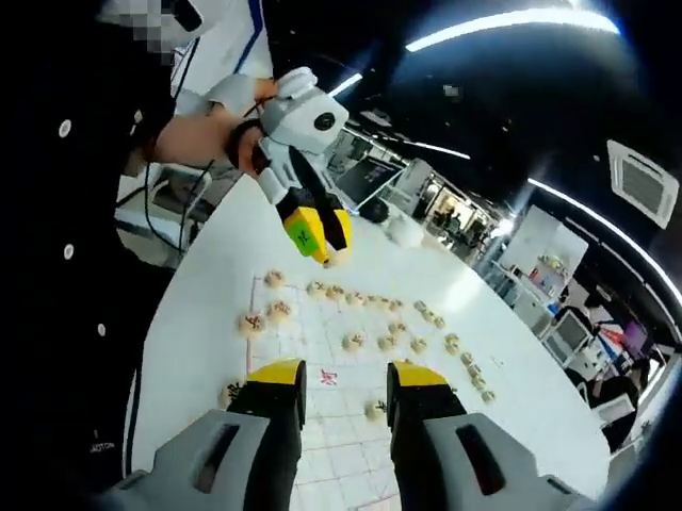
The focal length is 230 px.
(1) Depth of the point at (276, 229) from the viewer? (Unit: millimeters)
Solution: 436 millimeters
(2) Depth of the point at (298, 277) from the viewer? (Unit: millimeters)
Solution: 333 millimeters
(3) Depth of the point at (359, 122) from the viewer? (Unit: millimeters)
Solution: 5279 millimeters
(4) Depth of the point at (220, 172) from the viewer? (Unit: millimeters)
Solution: 853 millimeters
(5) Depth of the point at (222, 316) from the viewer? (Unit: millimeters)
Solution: 203 millimeters
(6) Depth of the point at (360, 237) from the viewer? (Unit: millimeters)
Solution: 645 millimeters
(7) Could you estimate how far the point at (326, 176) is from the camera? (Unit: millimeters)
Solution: 244 millimeters
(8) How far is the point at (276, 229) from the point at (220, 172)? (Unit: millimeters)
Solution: 685 millimeters
